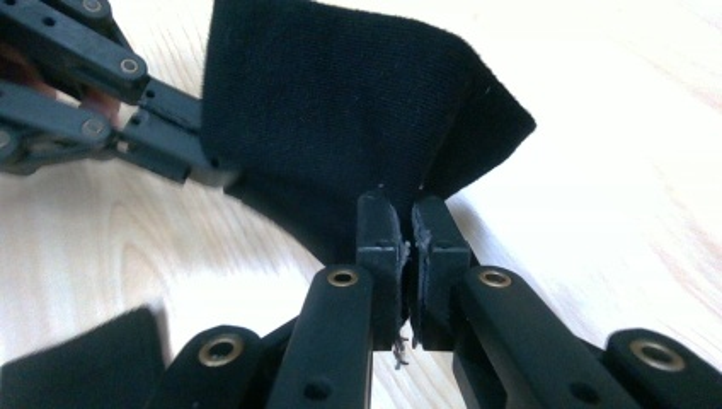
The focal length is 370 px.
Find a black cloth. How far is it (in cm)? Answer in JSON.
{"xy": [309, 118], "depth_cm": 9.8}
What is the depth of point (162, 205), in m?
0.20
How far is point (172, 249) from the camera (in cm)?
18.5
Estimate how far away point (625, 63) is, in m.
0.18
